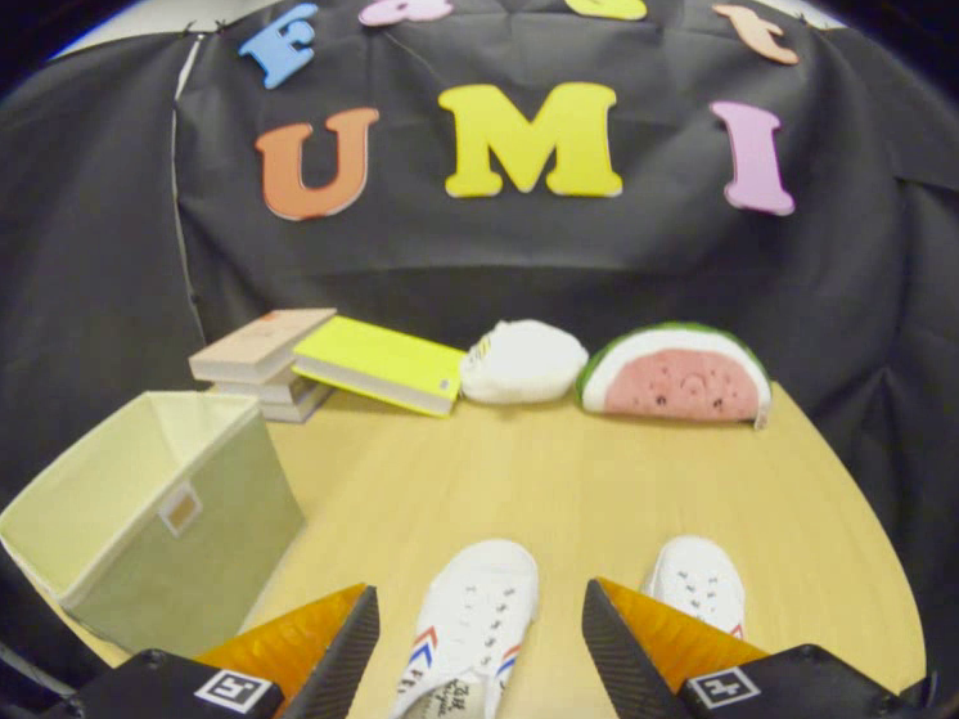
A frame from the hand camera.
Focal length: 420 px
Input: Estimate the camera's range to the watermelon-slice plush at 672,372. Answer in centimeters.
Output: 52.5
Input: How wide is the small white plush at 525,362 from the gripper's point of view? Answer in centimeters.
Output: 18.9
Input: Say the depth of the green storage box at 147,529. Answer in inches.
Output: 7.8
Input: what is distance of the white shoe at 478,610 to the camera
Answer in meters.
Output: 0.255
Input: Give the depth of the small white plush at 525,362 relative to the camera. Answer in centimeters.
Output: 58.9
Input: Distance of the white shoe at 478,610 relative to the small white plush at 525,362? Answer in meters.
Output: 0.417
